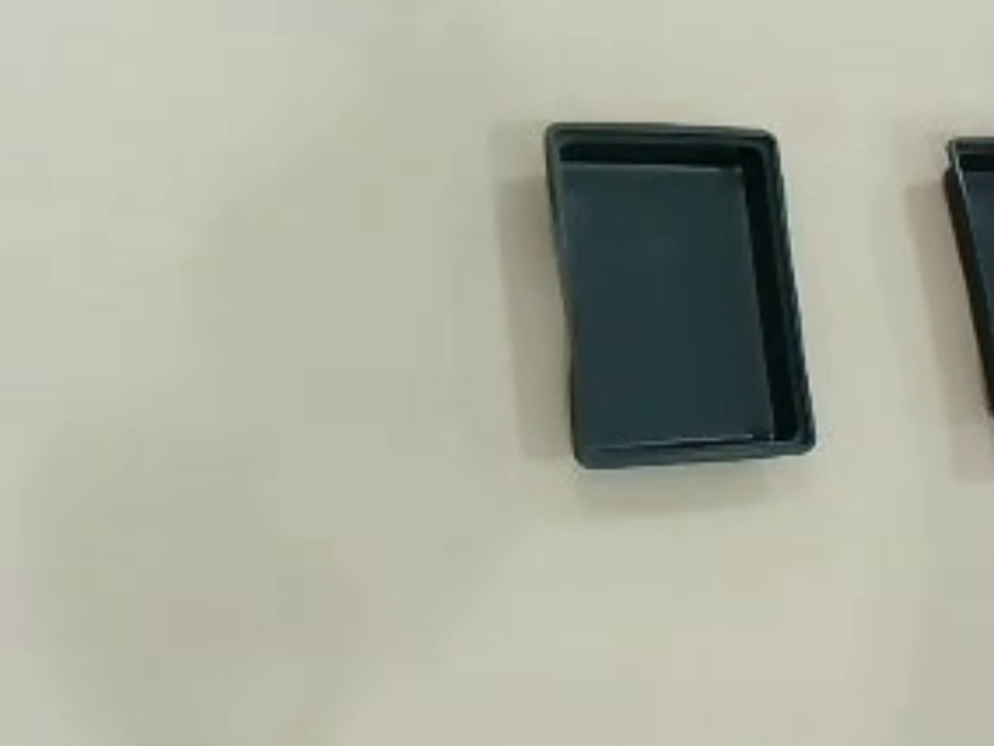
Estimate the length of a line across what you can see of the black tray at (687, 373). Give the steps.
Real span ≈ 18.7 cm
Edge pixels: (664, 127), (695, 459)
Span in the image = √((695 − 664)² + (459 − 127)²) = 333 px
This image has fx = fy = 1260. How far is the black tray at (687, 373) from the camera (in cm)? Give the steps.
Distance = focal length × real span / span in the image = 1260 × 18.7 / 333 = 70.8 cm
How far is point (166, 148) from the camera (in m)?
0.618
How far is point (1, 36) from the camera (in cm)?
59.2
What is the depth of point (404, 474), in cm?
64.0
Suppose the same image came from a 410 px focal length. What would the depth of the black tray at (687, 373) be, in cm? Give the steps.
Distance = focal length × real span / span in the image = 410 × 18.7 / 333 = 23.0 cm
